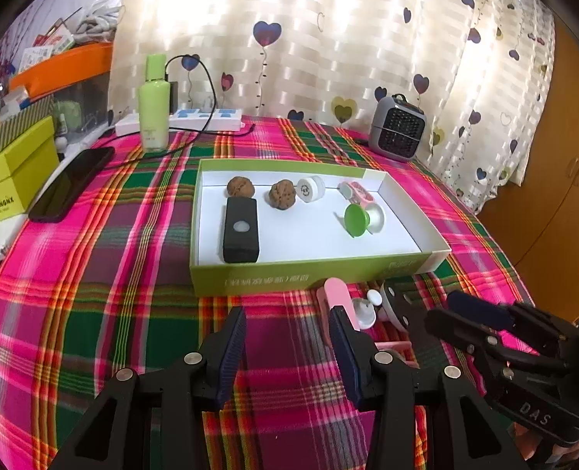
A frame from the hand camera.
Operator: At what distance from the camera does the spot at pixel (426, 103) appear?
Robot: Approximately 0.534 m.
Operator: distance from camera to the spot at pixel (432, 90)?
Robot: 0.493 m, roughly.
Operator: What depth would a depth sensor at the camera report for the spot at pixel (260, 382)?
Robot: Approximately 0.122 m.
Operator: I want to know how far the spot at pixel (370, 286) is from the camera.
Robot: The depth is 0.193 m.
Operator: Is the spot at pixel (288, 60) less than 0.6 m out from the lens? Return a boolean.
Robot: True
Operator: How far away does the spot at pixel (287, 437) sit from the point where this was shot?
Robot: Looks like 0.098 m.
Operator: So how far away from us is the spot at pixel (338, 435) in this picture?
Robot: Its depth is about 0.102 m.
